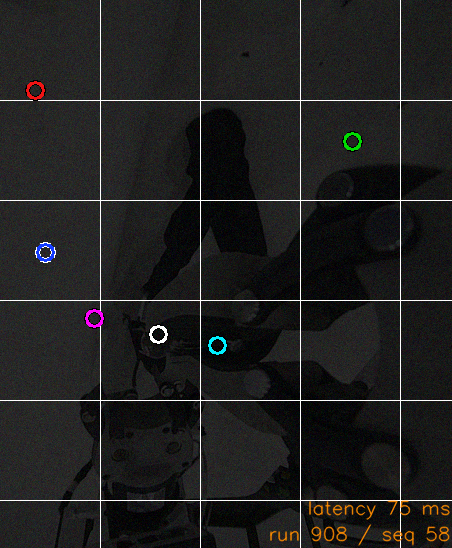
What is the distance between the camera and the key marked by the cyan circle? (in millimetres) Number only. 116
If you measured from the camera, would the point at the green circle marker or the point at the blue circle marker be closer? point at the blue circle marker
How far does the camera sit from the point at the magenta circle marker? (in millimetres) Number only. 219
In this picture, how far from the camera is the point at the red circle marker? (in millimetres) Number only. 153
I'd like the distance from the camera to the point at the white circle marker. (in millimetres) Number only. 114
